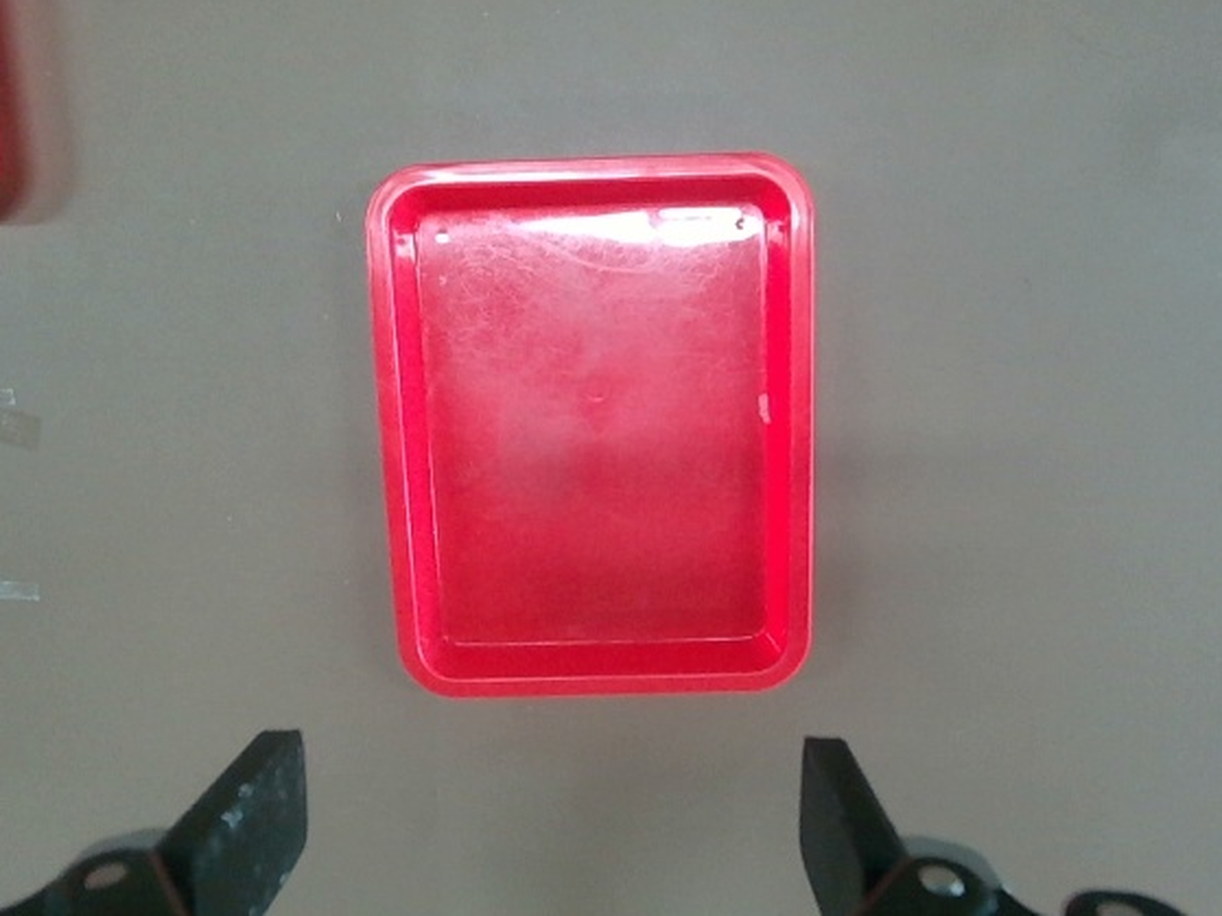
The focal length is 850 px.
[request] How wide must the gripper open to fit around the plain red tray at pixel (595, 322)?
[reply] Looks like 10.5 inches.
[request] Distance of the plain red tray at pixel (595, 322) from the lens?
[reply] About 21.2 inches.
